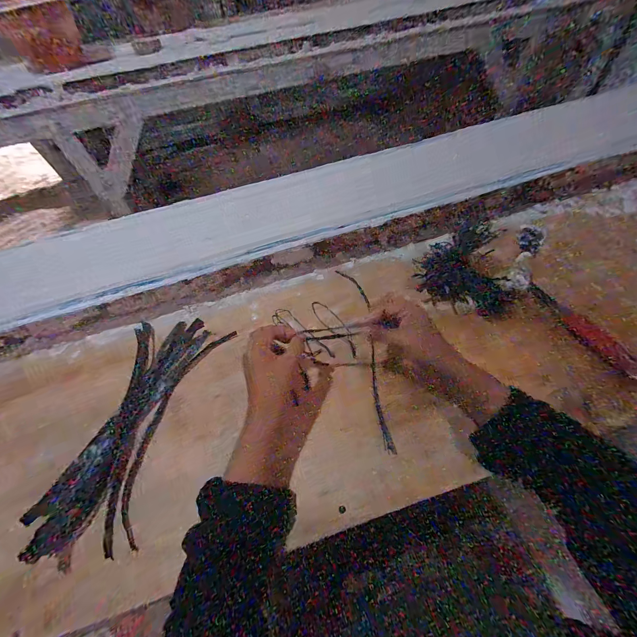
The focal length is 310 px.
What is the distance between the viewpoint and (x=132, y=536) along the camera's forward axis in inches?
13.40

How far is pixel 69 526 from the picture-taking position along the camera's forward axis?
34.8cm

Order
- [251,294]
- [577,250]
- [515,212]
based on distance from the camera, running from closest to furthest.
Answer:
[577,250], [515,212], [251,294]

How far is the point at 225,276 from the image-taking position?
0.524 m

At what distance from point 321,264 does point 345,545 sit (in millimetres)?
396

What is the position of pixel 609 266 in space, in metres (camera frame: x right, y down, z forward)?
(0.301, -0.054, 0.318)

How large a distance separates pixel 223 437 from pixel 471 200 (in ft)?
1.596

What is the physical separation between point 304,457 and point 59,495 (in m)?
0.290

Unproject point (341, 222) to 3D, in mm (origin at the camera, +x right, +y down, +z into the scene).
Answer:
(40, -169, 540)

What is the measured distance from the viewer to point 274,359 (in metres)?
0.452

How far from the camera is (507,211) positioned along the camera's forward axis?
42.7 cm

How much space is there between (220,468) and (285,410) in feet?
0.342

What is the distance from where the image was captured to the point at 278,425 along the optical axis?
1.322 ft

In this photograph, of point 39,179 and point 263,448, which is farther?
point 39,179

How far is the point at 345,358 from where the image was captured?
1.472 feet

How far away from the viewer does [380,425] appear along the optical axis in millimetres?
401

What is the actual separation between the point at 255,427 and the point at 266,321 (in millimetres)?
164

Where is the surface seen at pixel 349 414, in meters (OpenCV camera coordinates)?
(0.042, 0.130, 0.414)

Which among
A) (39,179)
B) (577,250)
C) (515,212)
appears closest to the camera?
(577,250)

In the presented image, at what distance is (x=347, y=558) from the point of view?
32.8 centimetres

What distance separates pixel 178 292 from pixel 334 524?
1.319 feet

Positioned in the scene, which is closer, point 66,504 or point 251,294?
point 66,504

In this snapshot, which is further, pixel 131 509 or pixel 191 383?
pixel 191 383
